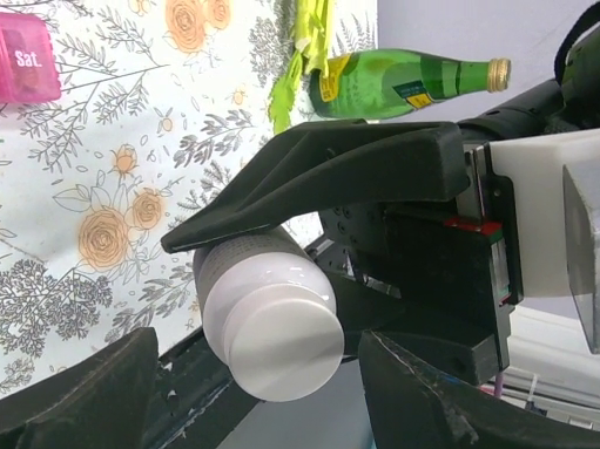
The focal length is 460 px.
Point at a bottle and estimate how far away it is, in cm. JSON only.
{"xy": [382, 82], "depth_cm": 44.7}
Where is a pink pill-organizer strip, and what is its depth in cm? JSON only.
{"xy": [11, 41], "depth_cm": 21.7}
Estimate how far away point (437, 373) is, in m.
0.105
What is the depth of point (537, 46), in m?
0.555
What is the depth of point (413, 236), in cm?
17.9
